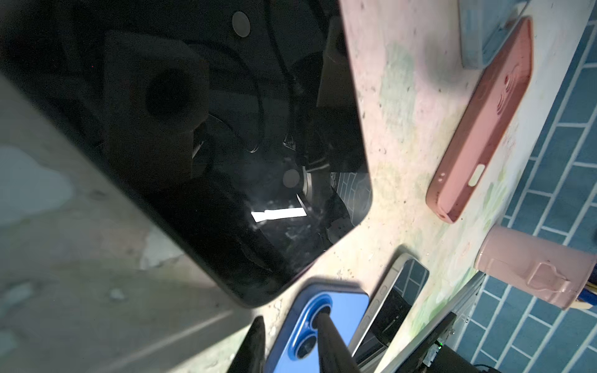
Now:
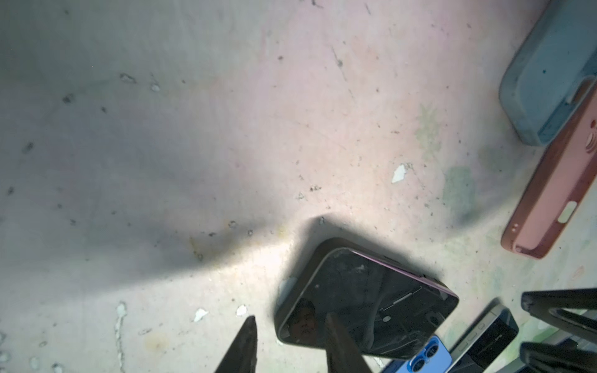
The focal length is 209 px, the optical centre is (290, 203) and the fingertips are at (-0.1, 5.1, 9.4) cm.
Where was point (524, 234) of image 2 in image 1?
[447, 189]
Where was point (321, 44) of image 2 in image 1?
out of view
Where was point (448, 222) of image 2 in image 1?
[381, 141]
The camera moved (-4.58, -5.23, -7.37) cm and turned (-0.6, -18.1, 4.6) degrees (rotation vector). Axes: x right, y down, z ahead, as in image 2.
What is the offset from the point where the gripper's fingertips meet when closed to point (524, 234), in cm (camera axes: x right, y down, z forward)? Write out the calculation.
Match in image 1: (447, 189)
Lens distortion: small
Corrected for the turn = (447, 189) rotated by (0.6, 18.1, -4.6) degrees = (586, 160)
Parallax in y = 160 - 234 = -74 px
Pixels from centre = 160 - 203 = -43 px
Depth = (focal length * move down - pixels from centre * move ahead) / parallax = (209 * (-5.23) - (-43) * (-7.37)) / (-74) = (-1093.07 - 316.91) / (-74) = -1409.98 / (-74) = 19.1 cm
Right of the camera ~ 21.4 cm
Down from the camera ~ 2.6 cm
Offset = (right, down, depth) - fingertips = (21.4, 2.6, 19.1) - (-0.1, 5.1, 9.4) = (21.5, -2.5, 9.7) cm
Would the fingertips close on that exact spot? no
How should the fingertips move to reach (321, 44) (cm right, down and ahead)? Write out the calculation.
Match in image 1: out of view, so can't triangulate
Depth by eye ~ 10.0 cm
Right of the camera ~ 1.5 cm
Down from the camera ~ -7.1 cm
Offset = (right, down, depth) - fingertips = (1.5, -7.1, 10.0) - (-0.1, 5.1, 9.4) = (1.6, -12.2, 0.6) cm
Would the fingertips close on that exact spot? no
